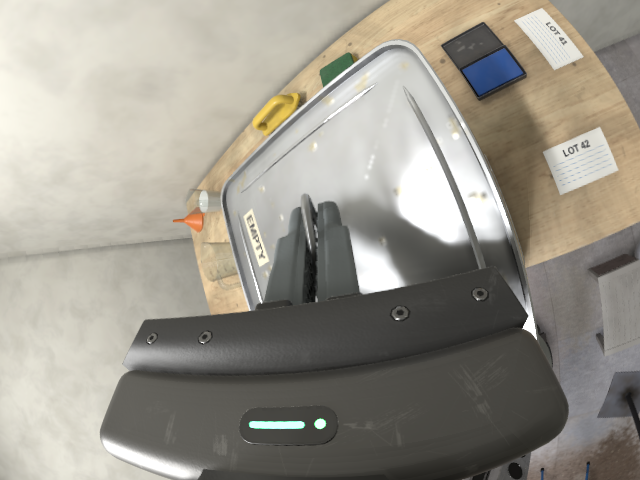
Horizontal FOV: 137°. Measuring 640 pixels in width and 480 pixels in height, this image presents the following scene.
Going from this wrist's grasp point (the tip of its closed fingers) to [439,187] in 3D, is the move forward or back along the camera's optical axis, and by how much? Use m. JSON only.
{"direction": "back", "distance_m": 0.026}

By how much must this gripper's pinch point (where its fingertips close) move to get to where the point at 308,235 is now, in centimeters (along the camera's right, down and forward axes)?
(-0.3, 1.0, -3.8)

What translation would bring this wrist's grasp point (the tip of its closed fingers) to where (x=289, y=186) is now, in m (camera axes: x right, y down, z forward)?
(-0.021, -0.028, 0.046)

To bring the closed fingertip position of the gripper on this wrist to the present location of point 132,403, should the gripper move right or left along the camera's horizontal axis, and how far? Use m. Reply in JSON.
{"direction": "left", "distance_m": 0.045}

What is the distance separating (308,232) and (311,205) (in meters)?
0.020

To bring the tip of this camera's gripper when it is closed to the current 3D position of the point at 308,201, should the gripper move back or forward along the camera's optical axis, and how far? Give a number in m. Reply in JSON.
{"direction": "back", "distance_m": 0.036}

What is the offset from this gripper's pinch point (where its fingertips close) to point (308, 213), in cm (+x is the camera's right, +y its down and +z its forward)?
(-0.3, 0.1, -3.8)

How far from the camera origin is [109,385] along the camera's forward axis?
104.4 centimetres

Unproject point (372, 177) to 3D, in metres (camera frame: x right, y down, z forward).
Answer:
(0.031, -0.037, 0.152)

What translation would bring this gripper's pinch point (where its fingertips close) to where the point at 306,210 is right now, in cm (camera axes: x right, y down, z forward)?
(-0.4, -0.1, -3.8)

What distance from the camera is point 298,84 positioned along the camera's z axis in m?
0.651

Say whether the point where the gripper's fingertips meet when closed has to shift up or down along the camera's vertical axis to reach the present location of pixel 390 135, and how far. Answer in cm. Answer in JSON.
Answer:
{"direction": "up", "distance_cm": 4.8}

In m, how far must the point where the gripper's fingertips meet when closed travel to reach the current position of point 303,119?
0.083

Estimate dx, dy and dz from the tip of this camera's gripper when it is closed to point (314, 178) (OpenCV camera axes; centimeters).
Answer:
(-0.2, -3.1, 2.9)

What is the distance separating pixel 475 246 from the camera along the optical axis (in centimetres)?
11.6

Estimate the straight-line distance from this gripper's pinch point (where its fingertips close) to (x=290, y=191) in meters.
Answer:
0.056

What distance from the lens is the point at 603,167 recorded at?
0.239 metres

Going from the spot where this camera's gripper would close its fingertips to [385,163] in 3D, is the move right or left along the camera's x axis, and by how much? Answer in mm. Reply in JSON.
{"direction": "right", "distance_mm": 39}
